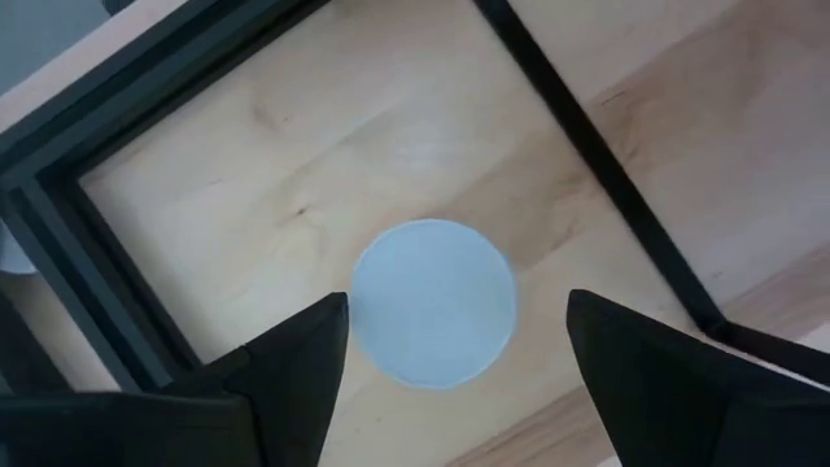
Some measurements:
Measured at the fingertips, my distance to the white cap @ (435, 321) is 0.7 cm.
